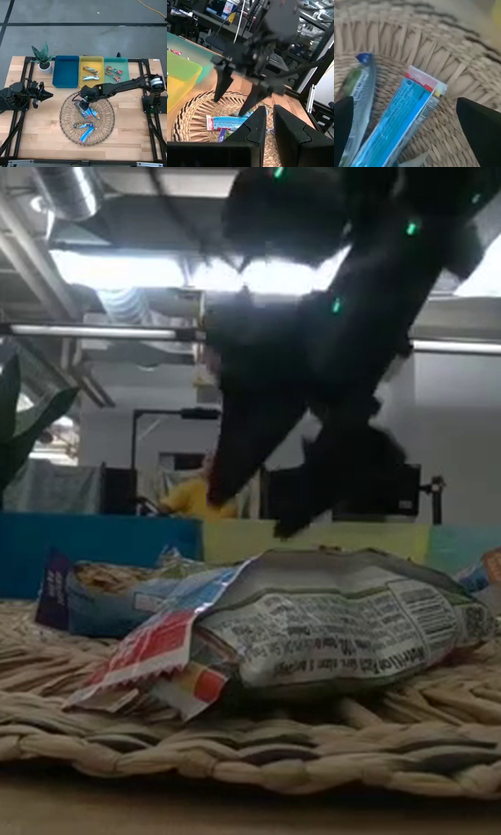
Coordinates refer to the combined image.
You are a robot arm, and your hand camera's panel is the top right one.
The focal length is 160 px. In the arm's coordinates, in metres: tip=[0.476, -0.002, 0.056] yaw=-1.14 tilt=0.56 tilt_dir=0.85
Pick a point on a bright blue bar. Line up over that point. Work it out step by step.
Bright blue bar: pixel (403, 120)
Where the gripper would land: (416, 103)
Error right in the image ~ -0.010 m
Error up in the image ~ -0.015 m
Image right, in the arm's axes = (cos(yaw), sin(yaw)) = (cos(-1.14), sin(-1.14)) = (0.418, -0.909)
Image up, in the arm's axes = (-sin(yaw), cos(yaw)) = (0.909, 0.418)
Move = error right * image right + error up * image up = -0.010 * (0.418, -0.909) + (-0.015) * (0.909, 0.418) = (-0.018, 0.003) m
Target = tip + move = (0.476, -0.002) + (-0.018, 0.003) = (0.458, 0.001) m
Distance to move = sqrt((-0.018)**2 + 0.003**2) = 0.018 m
Lined up before the move (within 0.02 m)? 0.018 < 0.02, so yes
